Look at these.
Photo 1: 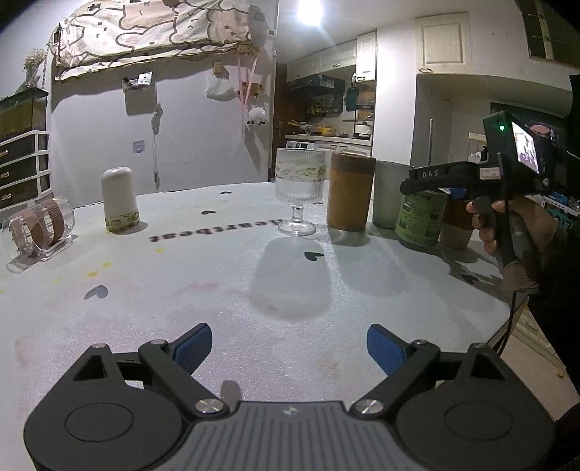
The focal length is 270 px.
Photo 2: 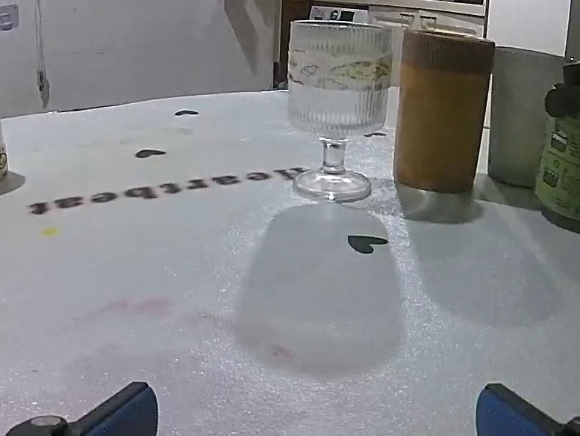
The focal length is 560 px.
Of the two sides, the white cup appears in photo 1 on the right.
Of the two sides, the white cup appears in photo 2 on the right.
